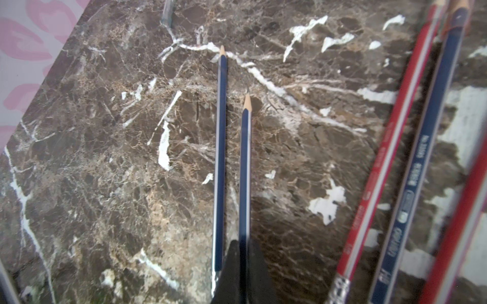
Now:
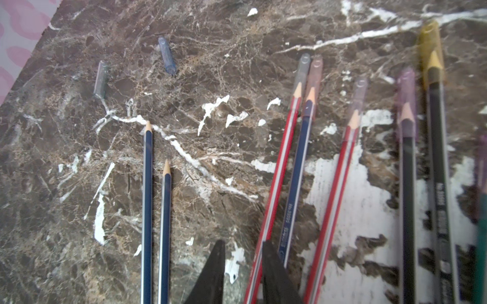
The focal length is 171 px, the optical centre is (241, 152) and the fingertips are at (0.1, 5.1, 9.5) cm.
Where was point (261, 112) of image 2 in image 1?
[373, 33]
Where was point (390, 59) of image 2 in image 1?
out of view
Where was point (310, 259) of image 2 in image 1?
[446, 207]
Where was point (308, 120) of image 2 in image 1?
[459, 34]
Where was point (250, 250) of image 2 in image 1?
[353, 190]
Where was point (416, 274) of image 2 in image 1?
out of view
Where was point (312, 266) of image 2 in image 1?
[451, 216]
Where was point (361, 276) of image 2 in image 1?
out of view
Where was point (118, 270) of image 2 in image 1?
[183, 197]
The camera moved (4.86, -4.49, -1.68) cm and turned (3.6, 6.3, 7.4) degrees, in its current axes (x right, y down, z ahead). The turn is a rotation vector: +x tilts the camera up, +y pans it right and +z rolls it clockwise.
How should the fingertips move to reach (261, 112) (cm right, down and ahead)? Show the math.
In image 1: (373, 33)
Lens distortion: small
Without the rotation = (373, 33) rotated by (-3.6, -6.3, -7.4) degrees = (327, 43)
Parallax in y = 43 - 112 = -69 px
Pixels from centre = 43 - 152 = -109 px
Depth = (focal length * move down - pixels from centre * move ahead) / parallax = (171 * (-4.49) - (-109) * (-1.68)) / (-69) = (-767.79 - 183.12) / (-69) = -950.91 / (-69) = 13.8 cm
Right of the camera = (x - centre x) * depth / focal length = (261 - 241) * 13.8 / 171 = 1.6 cm
Down from the camera = (y - centre y) * depth / focal length = (112 - 152) * 13.8 / 171 = -3.2 cm
Offset = (right, down, depth) - fingertips = (1.6, -3.2, 13.8) - (0.1, 5.1, 9.5) = (1.5, -8.3, 4.3) cm
Between the fingers? no
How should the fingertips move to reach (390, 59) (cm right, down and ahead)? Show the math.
In image 1: out of view, so can't triangulate
Depth ≈ 12.6 cm
Right of the camera ≈ 11.1 cm
Down from the camera ≈ -6.5 cm
Offset = (right, down, depth) - fingertips = (11.1, -6.5, 12.6) - (0.1, 5.1, 9.5) = (11.0, -11.6, 3.1) cm
Between the fingers? no
